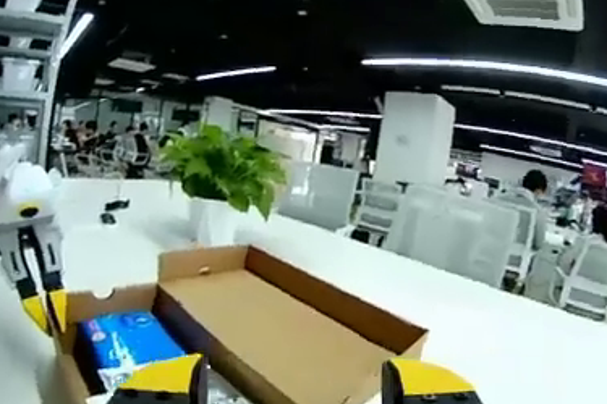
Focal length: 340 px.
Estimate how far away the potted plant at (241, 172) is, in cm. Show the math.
Real size: about 26.3 cm
Endpoints: (188, 196), (277, 157)
Size in the image = sqrt((277 - 188)^2 + (196 - 157)^2) = 97 px
Depth = focal length * real size / size in the image = 340 * 26.3 / 97 = 92.2 cm
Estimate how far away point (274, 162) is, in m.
0.918
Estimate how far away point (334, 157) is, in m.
5.389
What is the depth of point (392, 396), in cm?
8.8
